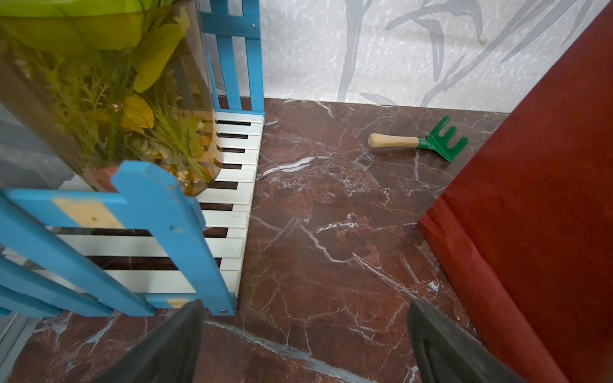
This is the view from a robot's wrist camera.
Operator: gripper pushed 5.1 inches where it points... still short of the wooden handle? (Y/N)
Robot: Y
Operator: Quick one: lateral offset from the jaws to the wooden handle?
Robot: 4.7 inches to the right
